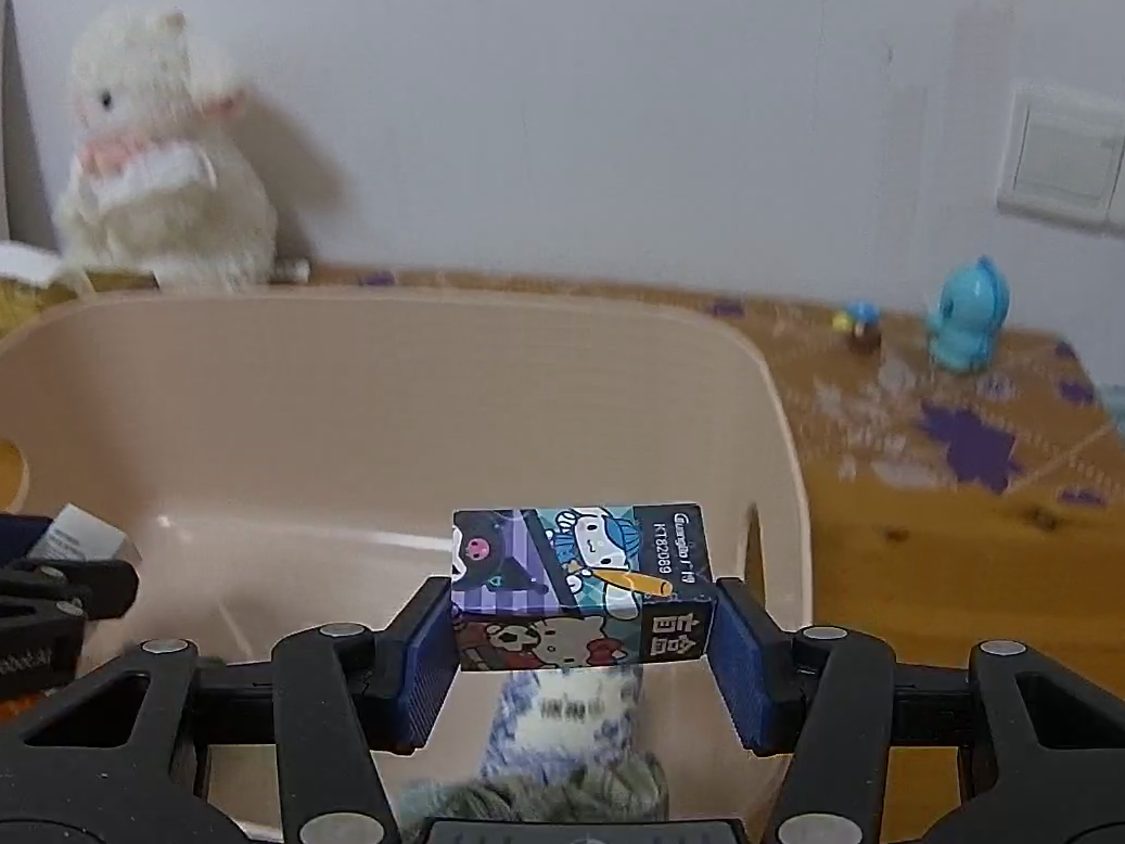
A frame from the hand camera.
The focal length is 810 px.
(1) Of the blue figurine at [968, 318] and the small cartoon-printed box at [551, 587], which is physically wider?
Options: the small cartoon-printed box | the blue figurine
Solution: the blue figurine
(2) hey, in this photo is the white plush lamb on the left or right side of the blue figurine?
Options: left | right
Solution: left
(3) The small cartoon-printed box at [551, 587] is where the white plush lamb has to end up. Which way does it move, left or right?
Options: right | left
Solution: right
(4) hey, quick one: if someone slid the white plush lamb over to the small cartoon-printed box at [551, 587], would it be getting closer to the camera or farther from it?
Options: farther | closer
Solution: closer
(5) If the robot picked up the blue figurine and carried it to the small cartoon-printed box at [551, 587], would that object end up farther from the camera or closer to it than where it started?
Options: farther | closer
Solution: closer
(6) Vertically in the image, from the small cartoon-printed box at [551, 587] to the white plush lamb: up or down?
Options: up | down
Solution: up
